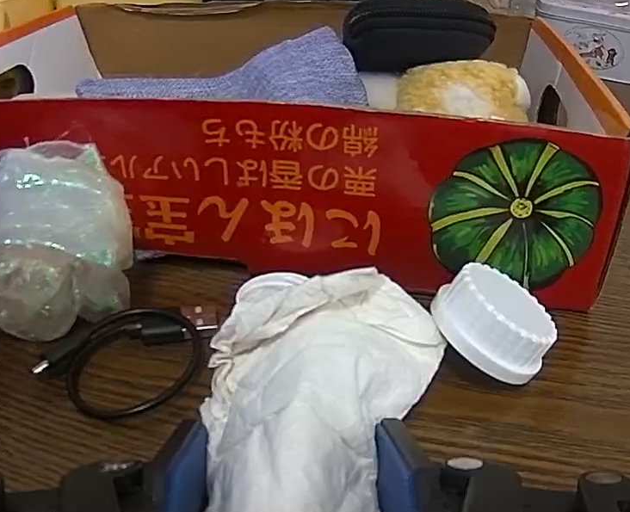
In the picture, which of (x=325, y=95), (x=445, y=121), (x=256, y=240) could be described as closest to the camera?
(x=445, y=121)

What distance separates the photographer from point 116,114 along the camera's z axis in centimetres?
21.1

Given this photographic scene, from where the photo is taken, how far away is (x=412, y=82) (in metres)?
0.263

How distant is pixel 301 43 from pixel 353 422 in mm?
216

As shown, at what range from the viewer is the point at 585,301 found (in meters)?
0.221

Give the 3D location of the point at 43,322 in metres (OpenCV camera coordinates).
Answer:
(-0.088, 0.021, 0.195)

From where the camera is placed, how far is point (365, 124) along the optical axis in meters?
0.199

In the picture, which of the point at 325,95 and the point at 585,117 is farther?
the point at 325,95

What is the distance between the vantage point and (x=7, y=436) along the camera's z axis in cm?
16.9

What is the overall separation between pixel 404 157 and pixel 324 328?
0.074m

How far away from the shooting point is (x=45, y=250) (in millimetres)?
182

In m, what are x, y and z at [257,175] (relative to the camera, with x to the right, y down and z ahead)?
(-0.019, -0.027, 0.215)

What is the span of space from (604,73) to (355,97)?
365 millimetres

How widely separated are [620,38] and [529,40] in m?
0.200

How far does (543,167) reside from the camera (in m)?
0.196

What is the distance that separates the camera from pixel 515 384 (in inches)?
7.14

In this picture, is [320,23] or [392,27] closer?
[392,27]

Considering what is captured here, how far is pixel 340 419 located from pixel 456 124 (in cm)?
10.4

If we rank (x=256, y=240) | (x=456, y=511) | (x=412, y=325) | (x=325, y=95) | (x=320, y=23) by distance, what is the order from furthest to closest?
(x=320, y=23) > (x=325, y=95) > (x=256, y=240) > (x=412, y=325) > (x=456, y=511)

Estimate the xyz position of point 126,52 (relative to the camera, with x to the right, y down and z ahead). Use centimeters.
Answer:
(-13.4, -14.8, 43.2)

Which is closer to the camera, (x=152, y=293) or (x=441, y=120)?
(x=441, y=120)

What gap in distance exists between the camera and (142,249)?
0.241 metres
